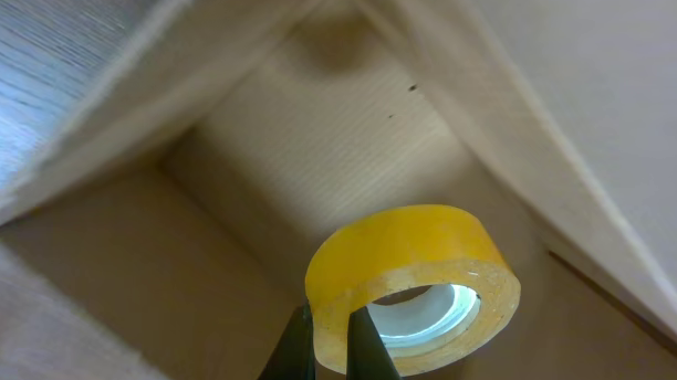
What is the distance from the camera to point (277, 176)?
0.197 m

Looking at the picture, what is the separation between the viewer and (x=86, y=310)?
107mm

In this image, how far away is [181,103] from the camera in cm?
14.8

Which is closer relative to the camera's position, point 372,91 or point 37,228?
point 37,228

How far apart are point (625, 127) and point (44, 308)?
1.175 ft

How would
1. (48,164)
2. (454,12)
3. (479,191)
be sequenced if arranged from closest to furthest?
1. (48,164)
2. (454,12)
3. (479,191)

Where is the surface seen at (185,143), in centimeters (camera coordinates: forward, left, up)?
(19.2, 8.3, 2.5)

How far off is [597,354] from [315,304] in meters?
0.130

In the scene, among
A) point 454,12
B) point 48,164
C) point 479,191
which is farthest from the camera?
point 479,191

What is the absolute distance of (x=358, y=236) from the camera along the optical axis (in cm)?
9.3

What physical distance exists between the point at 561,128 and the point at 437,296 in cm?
13.0

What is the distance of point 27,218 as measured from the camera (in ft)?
0.366

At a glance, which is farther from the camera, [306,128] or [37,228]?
[306,128]

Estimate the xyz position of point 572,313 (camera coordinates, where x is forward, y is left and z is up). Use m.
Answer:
(0.165, -0.108, -0.057)

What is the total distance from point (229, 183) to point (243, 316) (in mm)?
72

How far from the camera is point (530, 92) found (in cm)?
18.4

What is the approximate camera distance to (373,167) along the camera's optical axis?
196 millimetres

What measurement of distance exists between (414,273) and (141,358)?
0.091m

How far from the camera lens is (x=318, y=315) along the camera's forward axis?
8.6 centimetres

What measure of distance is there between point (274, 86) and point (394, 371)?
6.10 inches

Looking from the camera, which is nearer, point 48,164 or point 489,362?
point 48,164

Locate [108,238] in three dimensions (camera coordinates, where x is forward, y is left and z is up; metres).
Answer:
(0.133, 0.086, -0.018)

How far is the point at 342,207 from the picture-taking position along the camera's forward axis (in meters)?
0.202
